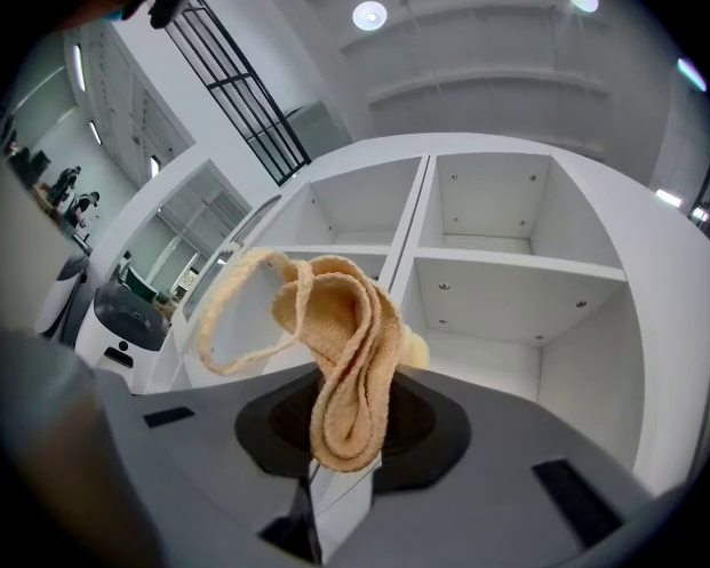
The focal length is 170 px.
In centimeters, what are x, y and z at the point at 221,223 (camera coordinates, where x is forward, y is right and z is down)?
(245.4, -231.4, -103.3)

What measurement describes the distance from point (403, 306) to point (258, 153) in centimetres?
260.6

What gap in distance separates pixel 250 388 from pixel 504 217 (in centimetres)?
55.7

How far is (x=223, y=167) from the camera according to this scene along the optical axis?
1.245 m

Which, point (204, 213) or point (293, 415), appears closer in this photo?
point (293, 415)

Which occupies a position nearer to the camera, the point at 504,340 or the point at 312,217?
the point at 504,340

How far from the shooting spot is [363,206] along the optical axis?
1.760ft

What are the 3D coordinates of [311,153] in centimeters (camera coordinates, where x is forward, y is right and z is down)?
(249.5, -75.1, -223.9)

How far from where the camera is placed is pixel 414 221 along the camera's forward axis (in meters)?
0.222

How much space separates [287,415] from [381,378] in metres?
0.051

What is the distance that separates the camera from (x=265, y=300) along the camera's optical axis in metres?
0.475

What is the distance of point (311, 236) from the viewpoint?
1.928ft

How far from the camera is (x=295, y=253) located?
0.307 meters

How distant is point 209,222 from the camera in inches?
99.89

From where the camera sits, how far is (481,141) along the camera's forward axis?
72.0 centimetres

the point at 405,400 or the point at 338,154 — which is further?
the point at 338,154

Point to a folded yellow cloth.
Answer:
(340, 346)

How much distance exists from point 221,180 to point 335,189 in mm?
1735
